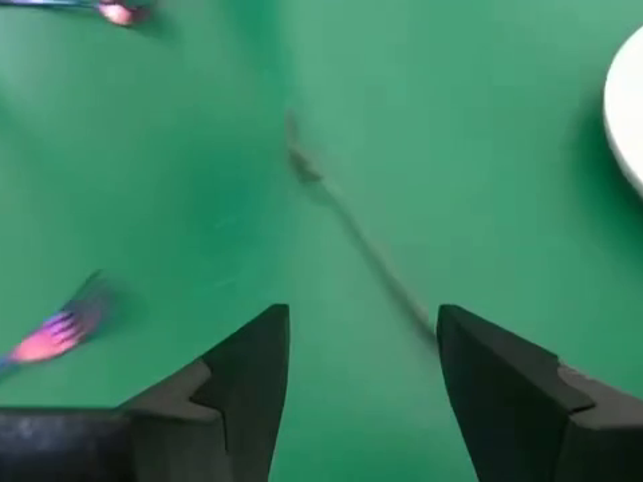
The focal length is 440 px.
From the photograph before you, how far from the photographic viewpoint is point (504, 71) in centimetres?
30.5

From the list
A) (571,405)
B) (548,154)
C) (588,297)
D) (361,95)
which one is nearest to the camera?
(571,405)

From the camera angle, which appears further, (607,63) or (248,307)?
(607,63)

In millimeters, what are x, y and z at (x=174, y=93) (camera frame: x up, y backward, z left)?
(111, -326, 110)

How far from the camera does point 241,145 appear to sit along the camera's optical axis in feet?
0.979

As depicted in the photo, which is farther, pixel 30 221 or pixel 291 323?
pixel 30 221

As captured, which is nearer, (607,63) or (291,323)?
(291,323)

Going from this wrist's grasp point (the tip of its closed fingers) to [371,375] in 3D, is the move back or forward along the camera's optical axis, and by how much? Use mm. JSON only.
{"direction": "forward", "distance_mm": 115}

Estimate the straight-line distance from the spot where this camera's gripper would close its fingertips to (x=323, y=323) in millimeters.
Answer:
133

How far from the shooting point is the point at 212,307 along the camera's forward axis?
24.9 cm

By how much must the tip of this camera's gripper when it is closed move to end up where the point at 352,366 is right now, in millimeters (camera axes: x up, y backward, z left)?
(-47, -118, -5)

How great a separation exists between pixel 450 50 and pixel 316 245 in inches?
7.25

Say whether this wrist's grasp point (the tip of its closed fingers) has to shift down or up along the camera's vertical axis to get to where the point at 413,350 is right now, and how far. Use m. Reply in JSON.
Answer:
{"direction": "down", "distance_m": 0.038}

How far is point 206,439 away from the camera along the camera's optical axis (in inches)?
1.99

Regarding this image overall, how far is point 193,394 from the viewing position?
61 millimetres

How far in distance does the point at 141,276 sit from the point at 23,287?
0.075m

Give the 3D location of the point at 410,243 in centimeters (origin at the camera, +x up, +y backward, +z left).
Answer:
(-0.1, -25.4, -5.2)

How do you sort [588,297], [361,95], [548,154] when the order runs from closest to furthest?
1. [588,297]
2. [548,154]
3. [361,95]

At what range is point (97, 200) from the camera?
0.950 ft

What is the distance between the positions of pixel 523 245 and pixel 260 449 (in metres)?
0.215

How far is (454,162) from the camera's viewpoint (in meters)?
0.276

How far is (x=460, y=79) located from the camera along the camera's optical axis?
1.002 ft

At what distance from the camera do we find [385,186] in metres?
0.273

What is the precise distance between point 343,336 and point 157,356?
0.104 m

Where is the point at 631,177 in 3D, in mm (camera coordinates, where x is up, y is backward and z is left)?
(35, -239, -173)

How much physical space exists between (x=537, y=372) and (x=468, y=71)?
287mm

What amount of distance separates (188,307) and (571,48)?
316 millimetres
